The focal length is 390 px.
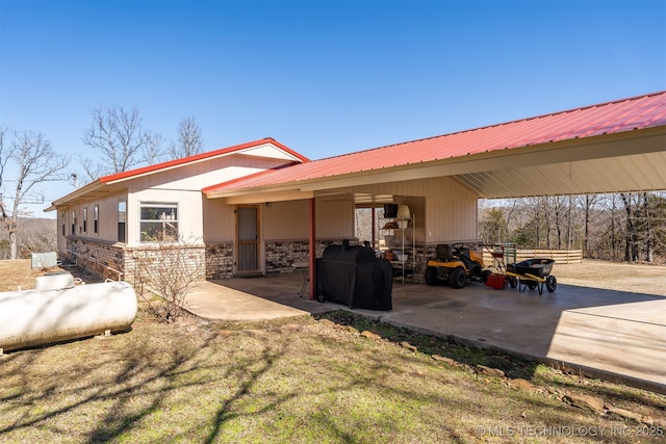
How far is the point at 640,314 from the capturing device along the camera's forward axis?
22.7 ft

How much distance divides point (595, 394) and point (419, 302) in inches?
169

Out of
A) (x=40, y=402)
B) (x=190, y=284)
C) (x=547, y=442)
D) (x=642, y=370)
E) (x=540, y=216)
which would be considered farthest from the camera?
(x=540, y=216)

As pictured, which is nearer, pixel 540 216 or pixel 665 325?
pixel 665 325

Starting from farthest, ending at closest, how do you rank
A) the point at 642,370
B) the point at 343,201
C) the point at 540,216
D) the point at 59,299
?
1. the point at 540,216
2. the point at 343,201
3. the point at 59,299
4. the point at 642,370

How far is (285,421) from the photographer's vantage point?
10.7 ft

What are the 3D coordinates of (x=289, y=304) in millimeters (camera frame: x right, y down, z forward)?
(-893, 1700, 7980)

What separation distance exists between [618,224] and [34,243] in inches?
1583

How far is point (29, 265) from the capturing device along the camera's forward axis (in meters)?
17.2

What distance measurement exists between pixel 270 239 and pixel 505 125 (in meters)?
7.49

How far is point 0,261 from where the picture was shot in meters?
19.6

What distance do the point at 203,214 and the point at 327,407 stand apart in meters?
8.91

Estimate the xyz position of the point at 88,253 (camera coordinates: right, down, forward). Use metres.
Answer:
(-9.13, 1.17, 14.43)

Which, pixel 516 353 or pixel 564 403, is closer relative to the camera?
pixel 564 403

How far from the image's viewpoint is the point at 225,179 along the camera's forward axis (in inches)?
476

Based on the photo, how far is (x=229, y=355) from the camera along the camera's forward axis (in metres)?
4.97

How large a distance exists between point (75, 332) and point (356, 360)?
3925 millimetres

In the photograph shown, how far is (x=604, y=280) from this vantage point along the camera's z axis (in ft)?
37.4

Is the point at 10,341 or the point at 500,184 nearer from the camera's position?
the point at 10,341

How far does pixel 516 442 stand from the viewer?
2.94m

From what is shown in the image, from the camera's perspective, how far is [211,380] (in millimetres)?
4168

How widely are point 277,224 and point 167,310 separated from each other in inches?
236

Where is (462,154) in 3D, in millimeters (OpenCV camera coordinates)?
(1727, -902, 5145)
